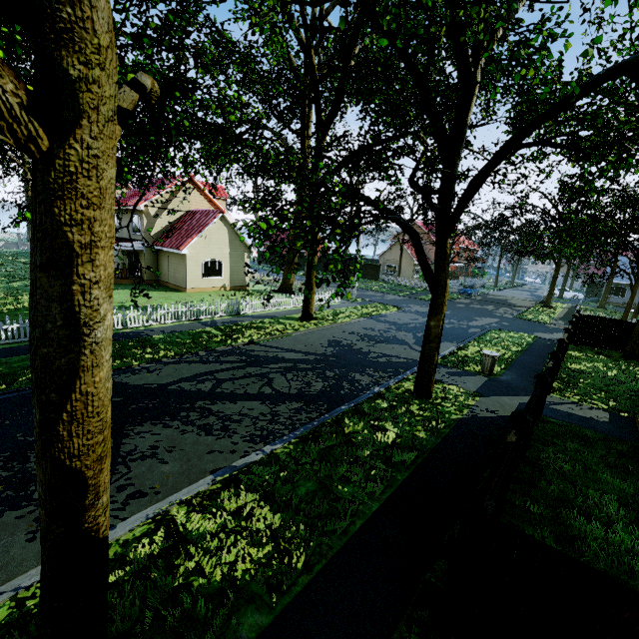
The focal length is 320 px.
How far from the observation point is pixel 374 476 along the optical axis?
712 centimetres

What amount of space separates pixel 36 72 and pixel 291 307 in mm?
21665

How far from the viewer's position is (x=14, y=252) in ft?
136

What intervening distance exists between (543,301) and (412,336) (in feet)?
102

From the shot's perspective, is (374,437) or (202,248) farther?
(202,248)

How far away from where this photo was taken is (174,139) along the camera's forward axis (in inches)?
284

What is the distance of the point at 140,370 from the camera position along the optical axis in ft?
37.8

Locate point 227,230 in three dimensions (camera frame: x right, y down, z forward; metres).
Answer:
(-7.73, -7.48, 26.75)

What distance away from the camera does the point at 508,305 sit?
37.1 m

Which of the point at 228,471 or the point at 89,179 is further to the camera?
the point at 228,471

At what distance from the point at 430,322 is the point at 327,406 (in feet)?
14.7

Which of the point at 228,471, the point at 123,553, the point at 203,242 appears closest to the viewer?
the point at 123,553

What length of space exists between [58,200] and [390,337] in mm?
17701

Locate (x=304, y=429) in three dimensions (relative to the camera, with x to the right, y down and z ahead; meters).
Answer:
(-0.43, 3.07, 8.89)

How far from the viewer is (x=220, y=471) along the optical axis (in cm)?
704

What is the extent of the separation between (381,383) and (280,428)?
503 centimetres

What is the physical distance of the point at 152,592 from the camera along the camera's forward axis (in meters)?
4.44

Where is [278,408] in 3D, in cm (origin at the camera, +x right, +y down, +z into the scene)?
(-127, 274, 981)

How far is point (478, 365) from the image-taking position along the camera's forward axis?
14.9m

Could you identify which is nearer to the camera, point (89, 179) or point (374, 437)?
point (89, 179)

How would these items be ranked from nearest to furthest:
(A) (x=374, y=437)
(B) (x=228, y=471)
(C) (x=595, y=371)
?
(B) (x=228, y=471) → (A) (x=374, y=437) → (C) (x=595, y=371)

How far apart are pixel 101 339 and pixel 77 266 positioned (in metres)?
0.59

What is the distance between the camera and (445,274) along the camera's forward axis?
34.7 ft
